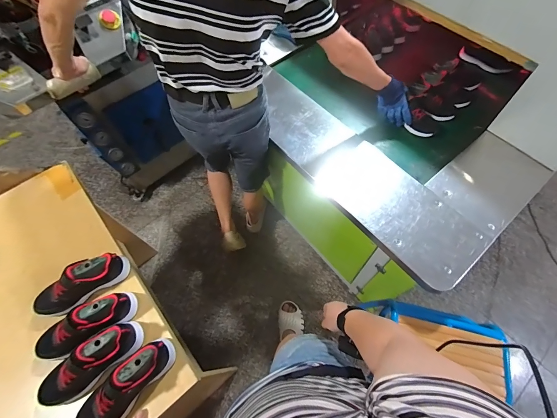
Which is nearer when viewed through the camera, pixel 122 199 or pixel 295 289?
pixel 295 289

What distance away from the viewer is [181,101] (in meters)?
0.80

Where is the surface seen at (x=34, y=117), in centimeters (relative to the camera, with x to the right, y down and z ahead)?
(-179.4, -67.5, 218.8)

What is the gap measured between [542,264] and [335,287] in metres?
1.14

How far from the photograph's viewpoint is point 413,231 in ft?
2.72

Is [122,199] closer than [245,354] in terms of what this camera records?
No

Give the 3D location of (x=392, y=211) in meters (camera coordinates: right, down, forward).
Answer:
(0.358, 0.007, 0.870)

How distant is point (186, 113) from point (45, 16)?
0.34 m

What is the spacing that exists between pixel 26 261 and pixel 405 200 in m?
1.11

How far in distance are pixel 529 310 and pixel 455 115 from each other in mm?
1090

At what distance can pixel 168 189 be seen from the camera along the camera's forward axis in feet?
5.92

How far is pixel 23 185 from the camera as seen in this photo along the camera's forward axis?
0.91 meters

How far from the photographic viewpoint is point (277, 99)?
1.07m

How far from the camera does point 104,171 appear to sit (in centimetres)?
189.3

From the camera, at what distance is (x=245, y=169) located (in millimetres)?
1037

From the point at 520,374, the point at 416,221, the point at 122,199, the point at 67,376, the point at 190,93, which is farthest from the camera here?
the point at 122,199

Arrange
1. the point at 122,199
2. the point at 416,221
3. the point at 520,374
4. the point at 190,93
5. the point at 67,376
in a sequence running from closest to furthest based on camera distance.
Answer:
the point at 67,376
the point at 190,93
the point at 416,221
the point at 520,374
the point at 122,199

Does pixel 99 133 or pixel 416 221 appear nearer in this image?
pixel 416 221

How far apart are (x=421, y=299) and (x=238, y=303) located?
93.0 centimetres

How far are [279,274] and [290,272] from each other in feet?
0.19

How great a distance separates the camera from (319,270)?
1499 mm

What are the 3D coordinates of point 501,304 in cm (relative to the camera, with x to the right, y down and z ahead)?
(114.6, 48.6, 140.9)

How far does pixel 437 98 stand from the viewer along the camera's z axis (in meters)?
1.02
